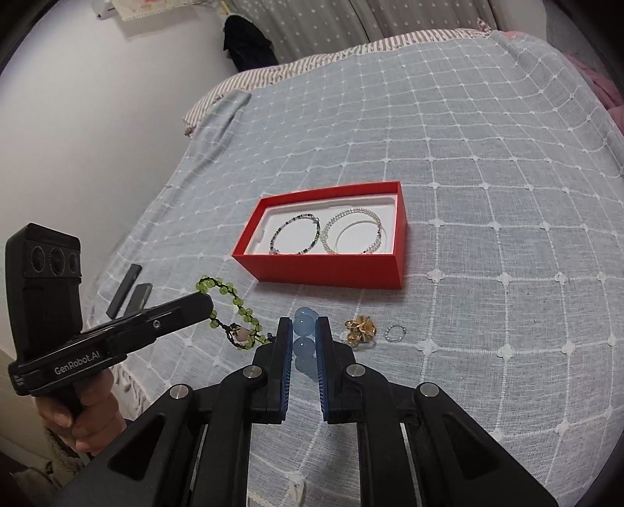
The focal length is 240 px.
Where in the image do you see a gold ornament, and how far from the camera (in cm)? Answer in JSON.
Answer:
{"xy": [361, 328], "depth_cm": 20.2}

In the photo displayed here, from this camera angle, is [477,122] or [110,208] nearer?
[477,122]

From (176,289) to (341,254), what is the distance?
12.35 inches

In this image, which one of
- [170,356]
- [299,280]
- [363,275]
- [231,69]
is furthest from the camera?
[231,69]

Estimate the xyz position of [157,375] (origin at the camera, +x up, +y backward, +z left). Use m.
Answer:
(-0.163, -0.270, 0.214)

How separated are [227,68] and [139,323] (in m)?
2.80

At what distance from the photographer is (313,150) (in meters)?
0.46

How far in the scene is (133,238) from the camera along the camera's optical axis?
63.8 cm

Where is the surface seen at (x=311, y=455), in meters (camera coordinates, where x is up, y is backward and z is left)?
(-0.158, -0.149, -0.005)

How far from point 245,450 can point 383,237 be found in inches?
7.97

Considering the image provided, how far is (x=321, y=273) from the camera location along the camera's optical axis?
0.23 m

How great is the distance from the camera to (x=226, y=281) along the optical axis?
32.6 centimetres

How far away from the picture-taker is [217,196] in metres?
0.54

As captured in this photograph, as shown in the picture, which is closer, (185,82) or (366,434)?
(366,434)

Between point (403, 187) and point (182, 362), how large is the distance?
0.38 meters

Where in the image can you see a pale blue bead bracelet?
(303,327)

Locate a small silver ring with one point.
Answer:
[396,333]

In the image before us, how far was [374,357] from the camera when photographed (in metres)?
0.19

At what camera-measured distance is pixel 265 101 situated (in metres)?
0.79

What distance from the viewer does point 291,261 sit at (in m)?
0.23

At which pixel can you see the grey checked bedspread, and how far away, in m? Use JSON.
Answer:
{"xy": [488, 194], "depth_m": 0.224}

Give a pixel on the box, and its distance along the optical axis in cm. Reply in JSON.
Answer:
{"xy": [324, 268], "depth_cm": 22.4}
